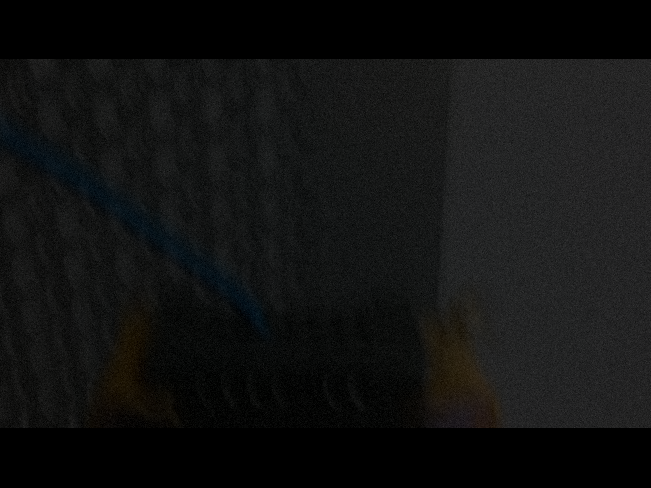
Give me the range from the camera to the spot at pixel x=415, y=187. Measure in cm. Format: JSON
{"estimate_cm": 32.3}
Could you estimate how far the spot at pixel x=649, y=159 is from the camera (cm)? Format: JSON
{"estimate_cm": 42.2}
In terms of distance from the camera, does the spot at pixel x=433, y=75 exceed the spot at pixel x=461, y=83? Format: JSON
{"estimate": false}
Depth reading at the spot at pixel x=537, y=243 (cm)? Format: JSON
{"estimate_cm": 43.2}
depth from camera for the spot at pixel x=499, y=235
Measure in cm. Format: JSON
{"estimate_cm": 42.6}
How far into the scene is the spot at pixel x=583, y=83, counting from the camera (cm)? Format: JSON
{"estimate_cm": 40.0}
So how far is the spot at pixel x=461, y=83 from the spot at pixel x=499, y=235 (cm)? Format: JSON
{"estimate_cm": 8.7}
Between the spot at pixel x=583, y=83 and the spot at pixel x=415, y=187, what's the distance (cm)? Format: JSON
{"estimate_cm": 13.2}
